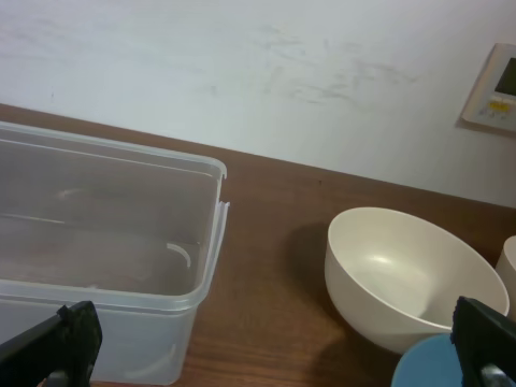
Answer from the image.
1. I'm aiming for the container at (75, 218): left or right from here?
left
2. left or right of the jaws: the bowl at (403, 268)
right
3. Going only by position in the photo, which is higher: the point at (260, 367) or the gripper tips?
the gripper tips
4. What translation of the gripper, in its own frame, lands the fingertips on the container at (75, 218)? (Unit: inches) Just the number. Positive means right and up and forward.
-7.9, -4.0, 9.5
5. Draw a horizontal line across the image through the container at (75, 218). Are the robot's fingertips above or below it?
below
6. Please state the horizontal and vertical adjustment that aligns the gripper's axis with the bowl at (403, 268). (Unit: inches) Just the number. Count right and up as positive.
6.1, -6.9
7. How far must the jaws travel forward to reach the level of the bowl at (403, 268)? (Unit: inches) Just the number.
10.2
